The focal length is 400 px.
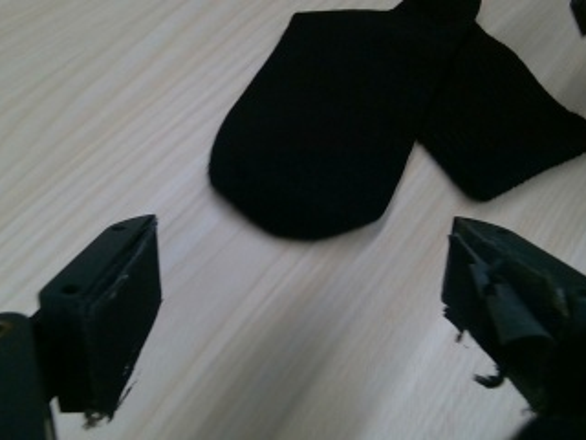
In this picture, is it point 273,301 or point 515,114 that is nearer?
point 273,301

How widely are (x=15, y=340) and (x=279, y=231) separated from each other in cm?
11.7

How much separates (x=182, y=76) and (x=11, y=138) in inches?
3.46

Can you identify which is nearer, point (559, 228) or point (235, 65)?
point (559, 228)

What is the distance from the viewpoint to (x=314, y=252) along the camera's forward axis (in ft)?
0.547

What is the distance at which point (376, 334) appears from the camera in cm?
15.4

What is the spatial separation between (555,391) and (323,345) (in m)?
0.090

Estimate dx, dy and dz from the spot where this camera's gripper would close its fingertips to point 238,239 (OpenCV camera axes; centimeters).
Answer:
(-2.5, 0.1, 5.3)

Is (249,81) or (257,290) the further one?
(249,81)

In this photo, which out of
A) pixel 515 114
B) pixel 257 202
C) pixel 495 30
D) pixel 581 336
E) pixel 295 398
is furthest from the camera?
pixel 495 30

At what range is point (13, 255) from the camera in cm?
15.5

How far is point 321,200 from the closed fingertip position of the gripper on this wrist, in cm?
6.5

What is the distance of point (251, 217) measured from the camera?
17.1 cm

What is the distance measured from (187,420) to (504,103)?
208mm

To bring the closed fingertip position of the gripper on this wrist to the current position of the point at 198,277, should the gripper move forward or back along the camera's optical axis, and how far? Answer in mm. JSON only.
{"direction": "forward", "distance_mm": 44}

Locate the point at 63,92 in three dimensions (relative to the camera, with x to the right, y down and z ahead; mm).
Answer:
(-118, -65, 195)

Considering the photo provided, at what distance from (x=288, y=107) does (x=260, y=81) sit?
0.073ft

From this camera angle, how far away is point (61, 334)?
63mm

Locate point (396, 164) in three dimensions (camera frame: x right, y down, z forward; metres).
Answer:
(0.048, -0.026, 0.189)

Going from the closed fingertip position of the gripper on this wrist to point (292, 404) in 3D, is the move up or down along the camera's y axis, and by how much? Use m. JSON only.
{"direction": "down", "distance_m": 0.058}

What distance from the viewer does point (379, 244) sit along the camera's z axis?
170 millimetres

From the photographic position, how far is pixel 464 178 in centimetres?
18.7

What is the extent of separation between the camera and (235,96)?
20.2cm

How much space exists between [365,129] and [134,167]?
0.111 metres

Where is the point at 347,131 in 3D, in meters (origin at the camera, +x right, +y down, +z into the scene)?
(0.026, -0.043, 0.195)

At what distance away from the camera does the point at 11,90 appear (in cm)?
19.3

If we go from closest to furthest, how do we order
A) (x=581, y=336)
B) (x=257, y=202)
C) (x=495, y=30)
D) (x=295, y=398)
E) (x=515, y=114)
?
(x=581, y=336), (x=295, y=398), (x=257, y=202), (x=515, y=114), (x=495, y=30)
